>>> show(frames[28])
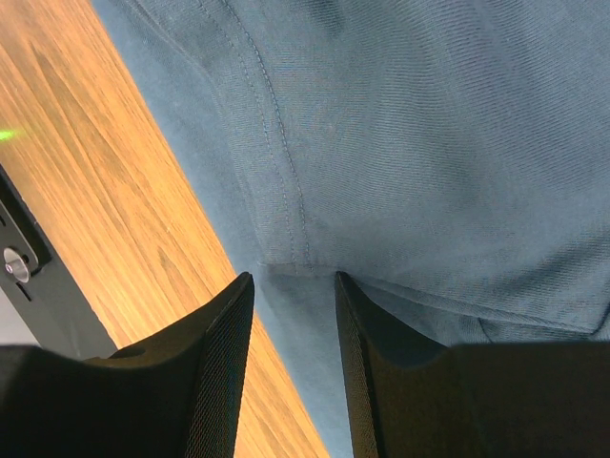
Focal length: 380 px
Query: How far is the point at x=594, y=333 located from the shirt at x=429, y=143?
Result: 71 millimetres
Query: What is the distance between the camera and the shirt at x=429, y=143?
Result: 107 millimetres
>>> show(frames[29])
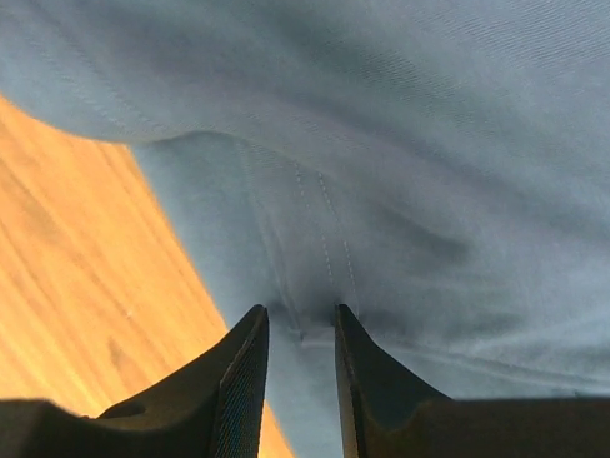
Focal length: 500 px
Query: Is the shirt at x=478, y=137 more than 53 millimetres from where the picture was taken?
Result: Yes
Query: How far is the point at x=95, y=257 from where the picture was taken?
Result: 179 millimetres
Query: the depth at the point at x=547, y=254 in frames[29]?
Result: 125 millimetres
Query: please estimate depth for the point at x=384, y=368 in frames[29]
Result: 94 millimetres
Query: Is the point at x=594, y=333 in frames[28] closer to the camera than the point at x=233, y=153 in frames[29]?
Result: Yes
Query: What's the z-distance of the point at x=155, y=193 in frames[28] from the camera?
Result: 190 millimetres
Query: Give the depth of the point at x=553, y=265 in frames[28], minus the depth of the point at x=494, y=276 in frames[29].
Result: -26 millimetres
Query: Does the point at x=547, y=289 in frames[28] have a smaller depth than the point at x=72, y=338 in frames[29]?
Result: Yes
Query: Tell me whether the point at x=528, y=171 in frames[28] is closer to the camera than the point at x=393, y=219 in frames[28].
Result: Yes
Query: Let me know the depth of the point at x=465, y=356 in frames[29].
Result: 145 millimetres
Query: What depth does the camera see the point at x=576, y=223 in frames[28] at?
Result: 101 millimetres
